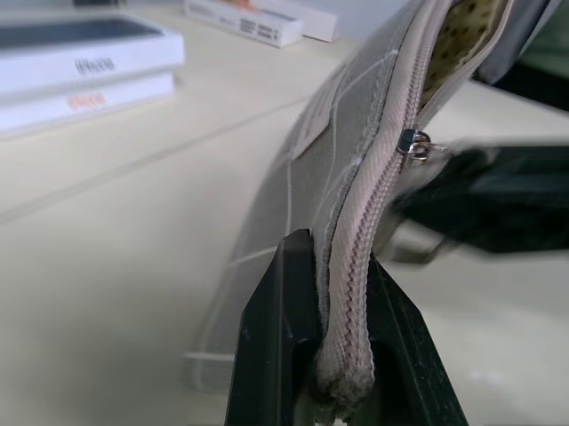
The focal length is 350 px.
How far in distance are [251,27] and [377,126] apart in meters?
0.535

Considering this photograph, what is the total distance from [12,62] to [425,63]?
276 mm

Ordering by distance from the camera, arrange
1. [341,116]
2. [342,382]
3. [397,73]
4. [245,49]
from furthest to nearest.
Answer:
[245,49] → [341,116] → [397,73] → [342,382]

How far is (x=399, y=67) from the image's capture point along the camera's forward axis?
0.277ft

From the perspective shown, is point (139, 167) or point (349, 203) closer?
point (349, 203)

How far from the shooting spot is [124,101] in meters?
0.314

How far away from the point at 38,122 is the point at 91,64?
0.199 feet

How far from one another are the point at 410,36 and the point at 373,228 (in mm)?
56

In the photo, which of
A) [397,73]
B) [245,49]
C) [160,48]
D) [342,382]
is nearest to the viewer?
[342,382]

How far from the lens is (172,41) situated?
32.1 centimetres

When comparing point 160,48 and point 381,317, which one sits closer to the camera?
point 381,317

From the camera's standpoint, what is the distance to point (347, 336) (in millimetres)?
58

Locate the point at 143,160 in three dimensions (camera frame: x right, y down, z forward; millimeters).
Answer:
(-104, -41, 259)

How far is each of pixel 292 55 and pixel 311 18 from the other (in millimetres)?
132

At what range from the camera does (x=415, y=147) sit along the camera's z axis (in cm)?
7.3

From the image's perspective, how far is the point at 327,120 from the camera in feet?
0.404

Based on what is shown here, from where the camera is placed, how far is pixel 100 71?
281mm

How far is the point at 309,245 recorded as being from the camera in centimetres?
7.8

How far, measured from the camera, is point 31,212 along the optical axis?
0.671ft

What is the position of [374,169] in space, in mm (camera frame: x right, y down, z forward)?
(18, -9, 69)

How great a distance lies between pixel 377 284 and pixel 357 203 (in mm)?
16

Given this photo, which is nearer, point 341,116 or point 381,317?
point 381,317

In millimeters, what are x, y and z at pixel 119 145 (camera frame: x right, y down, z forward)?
(-127, -53, 269)
